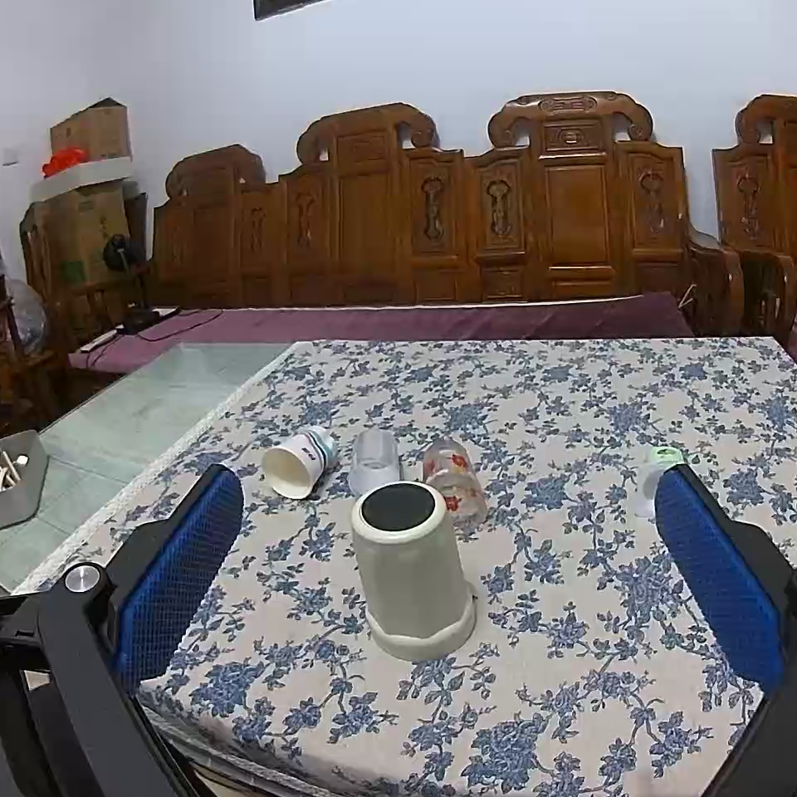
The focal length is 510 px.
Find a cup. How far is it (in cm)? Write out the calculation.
Position in the image: (296, 464)
Endpoints: (281, 442), (319, 480)
Size in the image = √((319 - 281)² + (480 - 442)²) = 54 px
Real size ≈ 6.2 cm
Depth = focal length × real size / size in the image = 510 × 6.2 / 54 = 58.6 cm
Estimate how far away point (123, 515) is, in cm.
53.3
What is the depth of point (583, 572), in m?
0.42
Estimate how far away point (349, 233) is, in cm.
175.6
